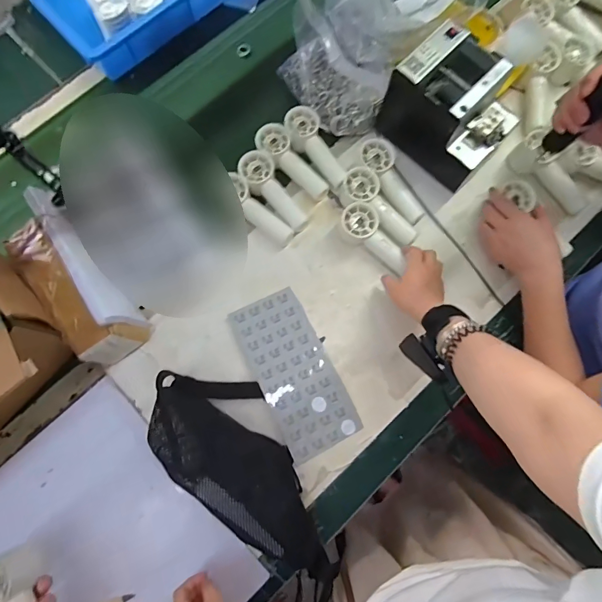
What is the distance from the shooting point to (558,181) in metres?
0.660

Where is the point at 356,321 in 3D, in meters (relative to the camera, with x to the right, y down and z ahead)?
(0.089, 0.032, 0.637)

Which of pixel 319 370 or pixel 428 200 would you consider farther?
pixel 428 200

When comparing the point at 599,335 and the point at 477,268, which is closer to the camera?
the point at 599,335

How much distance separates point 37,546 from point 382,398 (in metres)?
0.514

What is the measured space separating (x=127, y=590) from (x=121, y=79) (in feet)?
2.787

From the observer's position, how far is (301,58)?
27.00 inches

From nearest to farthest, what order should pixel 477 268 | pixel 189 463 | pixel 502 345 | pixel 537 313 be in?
pixel 502 345, pixel 189 463, pixel 537 313, pixel 477 268

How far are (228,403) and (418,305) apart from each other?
0.973 feet

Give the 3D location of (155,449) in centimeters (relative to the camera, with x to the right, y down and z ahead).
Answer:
(-18.9, 19.3, 51.9)

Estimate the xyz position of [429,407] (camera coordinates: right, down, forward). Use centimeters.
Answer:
(19.3, 16.0, 60.3)

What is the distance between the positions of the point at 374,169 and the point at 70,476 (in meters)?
0.652

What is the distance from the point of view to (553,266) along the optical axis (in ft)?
1.843

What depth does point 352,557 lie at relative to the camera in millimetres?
606

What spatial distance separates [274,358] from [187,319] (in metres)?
0.157

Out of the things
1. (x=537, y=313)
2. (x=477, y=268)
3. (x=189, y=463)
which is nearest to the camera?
(x=189, y=463)

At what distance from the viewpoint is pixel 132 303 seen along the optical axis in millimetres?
610

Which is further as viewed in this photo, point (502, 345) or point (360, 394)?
point (360, 394)

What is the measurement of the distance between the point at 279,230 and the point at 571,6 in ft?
2.121

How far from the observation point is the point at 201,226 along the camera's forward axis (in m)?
0.637

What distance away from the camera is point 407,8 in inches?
27.37

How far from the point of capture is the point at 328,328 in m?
0.634

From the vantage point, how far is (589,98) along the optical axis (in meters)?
0.484
